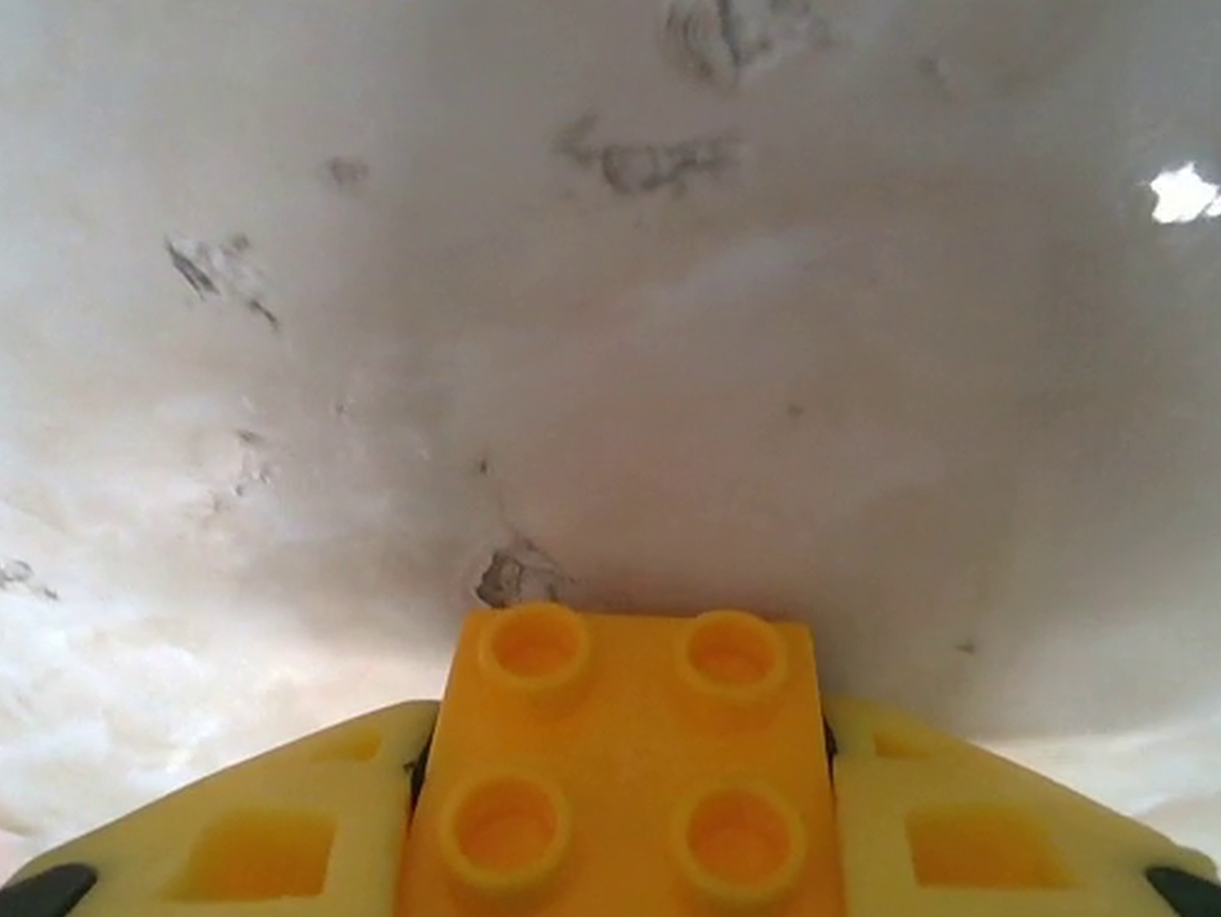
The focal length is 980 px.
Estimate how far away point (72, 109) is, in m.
0.08
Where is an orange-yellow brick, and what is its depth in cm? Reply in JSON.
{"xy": [626, 807], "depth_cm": 7.2}
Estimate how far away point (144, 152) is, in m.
0.08
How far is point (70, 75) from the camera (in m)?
0.07
